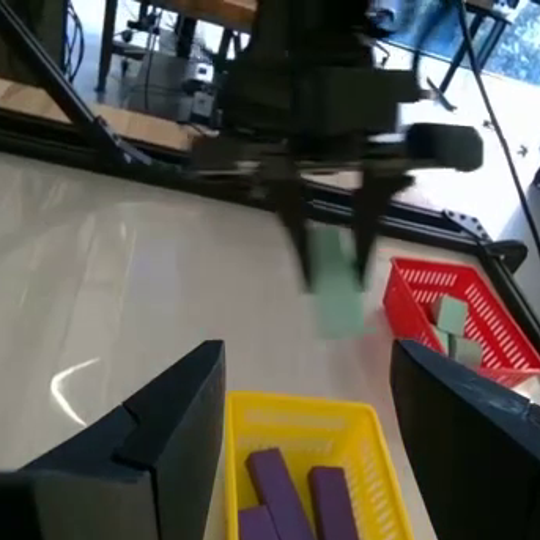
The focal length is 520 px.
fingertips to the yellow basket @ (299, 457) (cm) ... 29.1
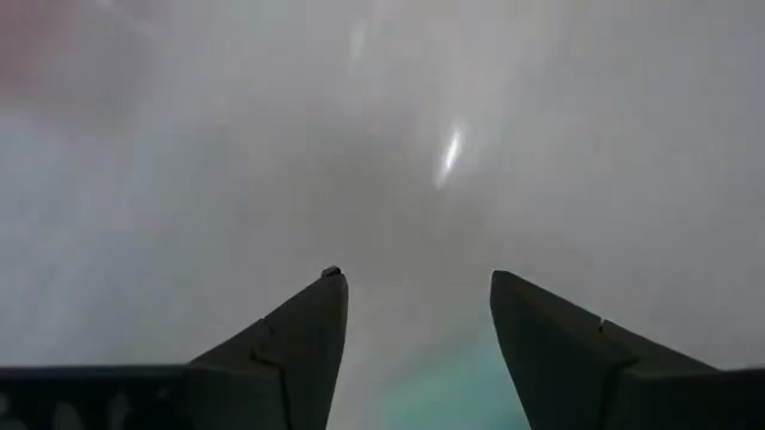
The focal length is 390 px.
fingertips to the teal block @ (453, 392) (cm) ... 9.9
